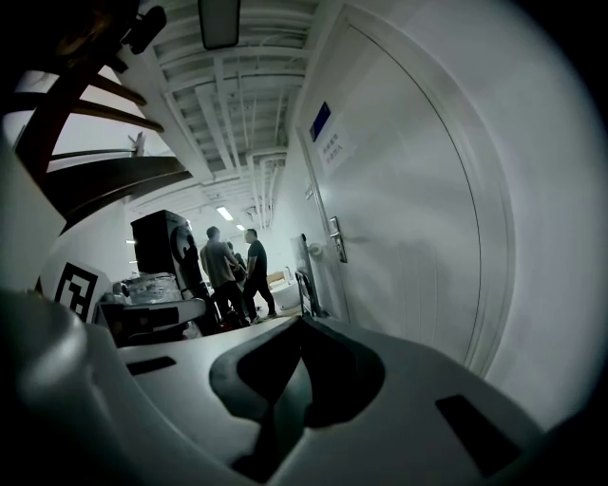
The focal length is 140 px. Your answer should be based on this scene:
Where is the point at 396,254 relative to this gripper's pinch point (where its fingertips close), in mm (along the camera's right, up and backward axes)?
(413, 19, -448)

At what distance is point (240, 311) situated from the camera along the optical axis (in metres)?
1.876

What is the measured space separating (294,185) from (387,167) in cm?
135.7

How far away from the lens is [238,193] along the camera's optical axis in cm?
297.5

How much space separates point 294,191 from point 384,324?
167.9 centimetres

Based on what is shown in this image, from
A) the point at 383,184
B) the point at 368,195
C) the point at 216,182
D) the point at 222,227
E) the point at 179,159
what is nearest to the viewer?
the point at 383,184

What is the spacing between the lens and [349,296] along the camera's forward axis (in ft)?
3.423

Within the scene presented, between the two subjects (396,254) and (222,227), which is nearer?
(396,254)

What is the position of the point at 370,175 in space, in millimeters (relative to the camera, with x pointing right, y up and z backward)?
(307, 323, -569)

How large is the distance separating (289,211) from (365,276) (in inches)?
69.95

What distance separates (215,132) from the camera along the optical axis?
105.5 centimetres

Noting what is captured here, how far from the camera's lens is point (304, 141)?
1.049 meters

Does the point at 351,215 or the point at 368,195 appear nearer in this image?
the point at 368,195

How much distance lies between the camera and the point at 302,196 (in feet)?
5.047

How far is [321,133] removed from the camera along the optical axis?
2.616 ft

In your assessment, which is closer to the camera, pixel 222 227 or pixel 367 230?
pixel 367 230

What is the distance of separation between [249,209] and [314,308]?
3.344 metres

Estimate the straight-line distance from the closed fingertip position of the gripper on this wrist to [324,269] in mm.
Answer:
1376

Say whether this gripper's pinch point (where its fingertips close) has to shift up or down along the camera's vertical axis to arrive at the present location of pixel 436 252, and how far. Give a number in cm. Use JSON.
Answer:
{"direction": "up", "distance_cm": 3.3}

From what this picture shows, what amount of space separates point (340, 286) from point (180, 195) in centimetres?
313.2

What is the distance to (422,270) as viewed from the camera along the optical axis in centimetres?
44.6

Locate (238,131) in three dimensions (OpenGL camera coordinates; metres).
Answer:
(-0.763, 1.388, -1.362)

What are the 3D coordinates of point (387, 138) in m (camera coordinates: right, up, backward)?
(0.323, 0.418, -0.424)

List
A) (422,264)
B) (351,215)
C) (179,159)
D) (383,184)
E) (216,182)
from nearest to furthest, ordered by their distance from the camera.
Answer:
(422,264), (383,184), (351,215), (179,159), (216,182)

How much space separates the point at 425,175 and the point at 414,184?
5.1 cm

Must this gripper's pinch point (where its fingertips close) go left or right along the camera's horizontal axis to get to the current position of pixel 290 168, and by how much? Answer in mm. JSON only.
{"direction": "left", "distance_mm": 150}

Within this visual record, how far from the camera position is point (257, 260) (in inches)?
83.55
